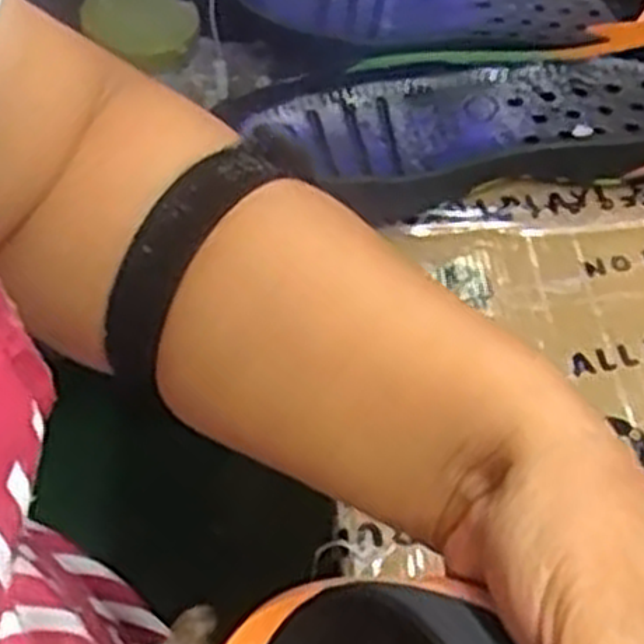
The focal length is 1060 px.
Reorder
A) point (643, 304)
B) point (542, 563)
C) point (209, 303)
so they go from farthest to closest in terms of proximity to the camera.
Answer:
point (643, 304) > point (209, 303) > point (542, 563)

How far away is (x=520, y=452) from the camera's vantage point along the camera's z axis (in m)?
0.258

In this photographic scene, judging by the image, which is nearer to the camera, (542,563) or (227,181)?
(542,563)

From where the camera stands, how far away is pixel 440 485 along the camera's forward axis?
10.80 inches

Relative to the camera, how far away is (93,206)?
0.316 meters

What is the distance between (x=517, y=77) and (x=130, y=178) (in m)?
0.338

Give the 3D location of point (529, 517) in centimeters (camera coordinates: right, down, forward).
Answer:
(4.6, 4.3, 23.9)

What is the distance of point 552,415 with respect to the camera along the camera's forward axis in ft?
0.863

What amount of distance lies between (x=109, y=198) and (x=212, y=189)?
0.030 meters

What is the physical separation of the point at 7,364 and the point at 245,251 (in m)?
0.087

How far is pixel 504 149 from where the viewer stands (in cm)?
56.6

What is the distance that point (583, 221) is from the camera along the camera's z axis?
56.5 cm

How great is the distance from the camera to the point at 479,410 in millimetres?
268

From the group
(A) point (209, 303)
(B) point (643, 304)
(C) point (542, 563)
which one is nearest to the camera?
(C) point (542, 563)

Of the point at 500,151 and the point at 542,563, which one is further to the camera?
the point at 500,151

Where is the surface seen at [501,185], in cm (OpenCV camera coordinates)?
(9.8, -7.5, 57.2)

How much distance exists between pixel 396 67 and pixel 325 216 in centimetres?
30.6

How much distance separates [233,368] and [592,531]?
4.36 inches

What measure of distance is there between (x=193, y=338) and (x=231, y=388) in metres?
0.018

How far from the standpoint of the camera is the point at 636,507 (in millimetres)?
240

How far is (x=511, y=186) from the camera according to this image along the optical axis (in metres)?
0.573

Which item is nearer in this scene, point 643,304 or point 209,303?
point 209,303

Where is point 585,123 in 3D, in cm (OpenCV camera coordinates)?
(14.7, -11.0, 57.9)
